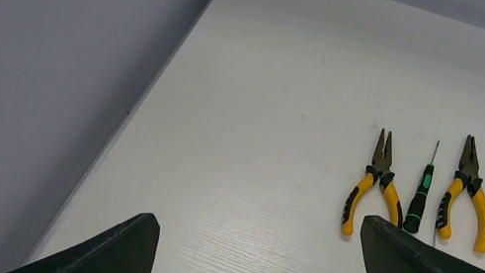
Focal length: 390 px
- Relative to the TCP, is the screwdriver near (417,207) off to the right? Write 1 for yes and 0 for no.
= 1
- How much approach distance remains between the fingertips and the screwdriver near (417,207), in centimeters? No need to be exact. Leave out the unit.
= 17
